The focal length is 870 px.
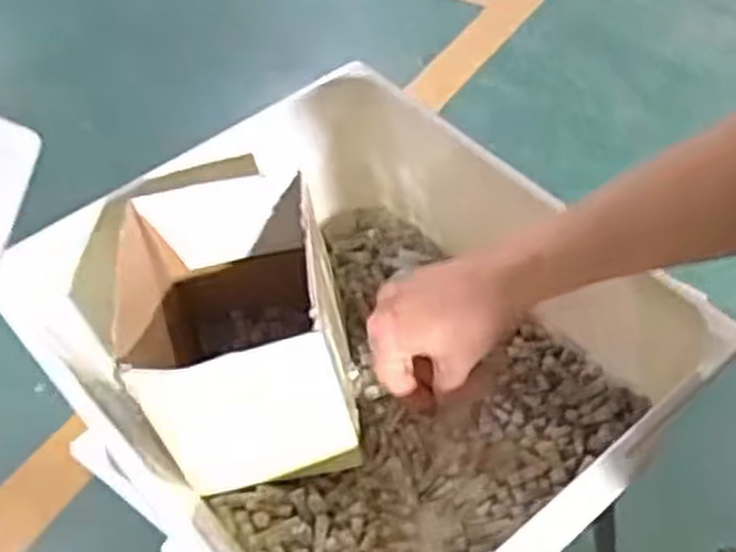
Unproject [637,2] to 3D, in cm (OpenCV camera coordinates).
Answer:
(61.0, -62.1, 190.1)

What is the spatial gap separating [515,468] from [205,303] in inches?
9.22

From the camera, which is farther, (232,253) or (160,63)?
(160,63)

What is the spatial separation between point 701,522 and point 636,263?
755mm

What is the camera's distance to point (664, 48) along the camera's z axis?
1.77m

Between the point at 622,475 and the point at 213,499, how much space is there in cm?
26.0

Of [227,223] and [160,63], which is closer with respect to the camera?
[227,223]

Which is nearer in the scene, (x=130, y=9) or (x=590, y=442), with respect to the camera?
(x=590, y=442)

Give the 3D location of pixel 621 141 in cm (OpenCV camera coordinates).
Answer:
(46.7, -24.8, 154.4)

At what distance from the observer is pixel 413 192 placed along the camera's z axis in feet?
2.17

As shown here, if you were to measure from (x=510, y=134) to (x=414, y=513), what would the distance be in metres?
1.13

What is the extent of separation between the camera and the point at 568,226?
45.0 cm

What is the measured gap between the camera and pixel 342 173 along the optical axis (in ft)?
2.20

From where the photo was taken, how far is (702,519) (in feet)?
3.44

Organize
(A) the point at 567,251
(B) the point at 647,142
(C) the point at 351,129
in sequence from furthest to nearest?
1. (B) the point at 647,142
2. (C) the point at 351,129
3. (A) the point at 567,251

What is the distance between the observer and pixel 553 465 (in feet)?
1.70

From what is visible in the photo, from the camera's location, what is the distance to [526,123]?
5.176ft

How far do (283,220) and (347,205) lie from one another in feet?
0.44

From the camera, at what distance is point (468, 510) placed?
1.707 feet

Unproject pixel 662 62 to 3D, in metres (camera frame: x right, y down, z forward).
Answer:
(0.611, -0.446, 1.729)

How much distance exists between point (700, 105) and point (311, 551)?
1386 mm

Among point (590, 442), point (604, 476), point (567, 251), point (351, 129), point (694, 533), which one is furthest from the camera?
point (694, 533)

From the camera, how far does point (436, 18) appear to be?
2.04m
